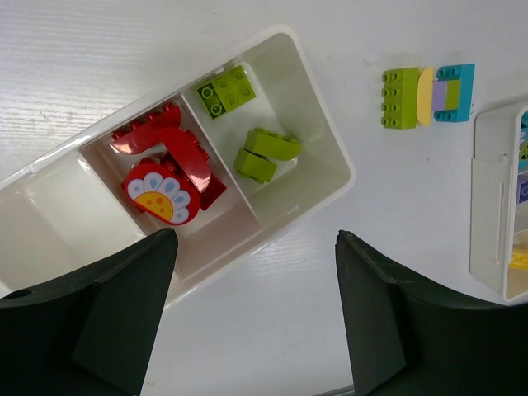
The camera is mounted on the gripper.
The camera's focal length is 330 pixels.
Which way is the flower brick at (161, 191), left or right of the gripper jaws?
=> Left.
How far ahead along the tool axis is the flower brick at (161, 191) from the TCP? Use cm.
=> 8.9 cm.
